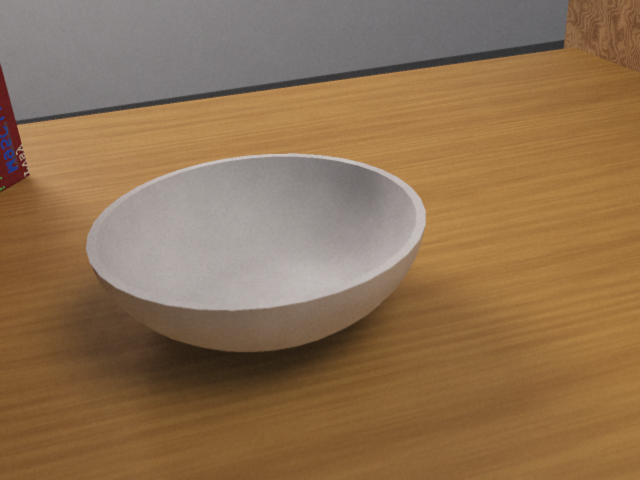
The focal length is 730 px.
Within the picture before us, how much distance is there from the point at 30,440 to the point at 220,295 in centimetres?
7.9

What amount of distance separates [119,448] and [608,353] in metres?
0.146

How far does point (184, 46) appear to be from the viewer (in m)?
3.483

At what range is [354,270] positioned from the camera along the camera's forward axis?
0.263 m

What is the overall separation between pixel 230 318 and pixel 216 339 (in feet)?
0.038

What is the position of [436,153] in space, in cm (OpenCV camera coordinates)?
(5.9, -4.4, 37.1)

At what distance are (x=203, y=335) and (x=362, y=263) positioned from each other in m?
0.078

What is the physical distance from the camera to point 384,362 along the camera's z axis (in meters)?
0.225

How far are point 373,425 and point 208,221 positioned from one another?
117mm

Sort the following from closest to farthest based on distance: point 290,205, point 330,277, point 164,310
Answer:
point 164,310 < point 330,277 < point 290,205

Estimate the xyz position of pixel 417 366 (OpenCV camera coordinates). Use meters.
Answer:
(0.030, 0.038, 0.222)

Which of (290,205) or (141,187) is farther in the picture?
(290,205)

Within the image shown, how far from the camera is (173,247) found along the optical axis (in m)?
0.273

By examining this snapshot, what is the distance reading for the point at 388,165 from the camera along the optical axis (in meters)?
0.360

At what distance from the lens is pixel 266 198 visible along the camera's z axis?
291 millimetres

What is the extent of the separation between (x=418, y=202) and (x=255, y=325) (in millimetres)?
78

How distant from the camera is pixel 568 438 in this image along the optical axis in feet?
0.632

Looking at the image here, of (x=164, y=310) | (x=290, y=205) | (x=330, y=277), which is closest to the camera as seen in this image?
(x=164, y=310)

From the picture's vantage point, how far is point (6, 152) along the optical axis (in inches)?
14.06

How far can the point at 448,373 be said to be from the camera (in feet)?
0.717

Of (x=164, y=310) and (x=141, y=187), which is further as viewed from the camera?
(x=141, y=187)

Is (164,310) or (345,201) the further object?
(345,201)

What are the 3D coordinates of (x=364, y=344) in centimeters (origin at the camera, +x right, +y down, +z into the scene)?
(1.4, 3.3, 23.4)
